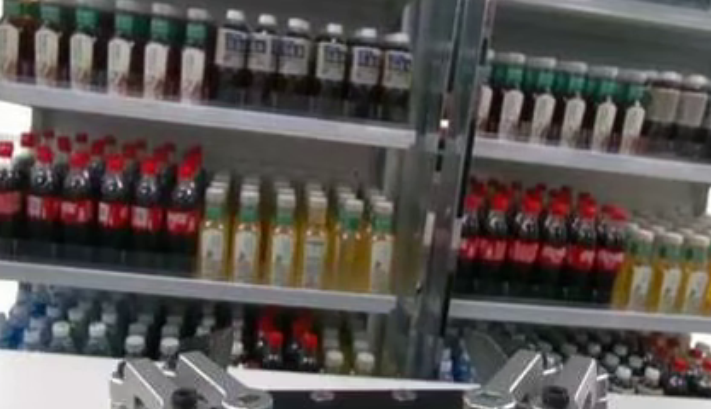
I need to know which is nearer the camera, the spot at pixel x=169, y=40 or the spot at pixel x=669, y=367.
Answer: the spot at pixel x=169, y=40
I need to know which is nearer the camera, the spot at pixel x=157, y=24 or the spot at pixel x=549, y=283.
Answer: the spot at pixel x=157, y=24
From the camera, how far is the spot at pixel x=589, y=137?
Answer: approximately 1.31 m
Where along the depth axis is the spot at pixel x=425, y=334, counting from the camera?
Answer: approximately 1.16 m
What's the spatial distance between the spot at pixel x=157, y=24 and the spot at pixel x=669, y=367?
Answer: approximately 1.40 m
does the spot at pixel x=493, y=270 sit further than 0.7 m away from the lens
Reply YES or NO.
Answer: YES
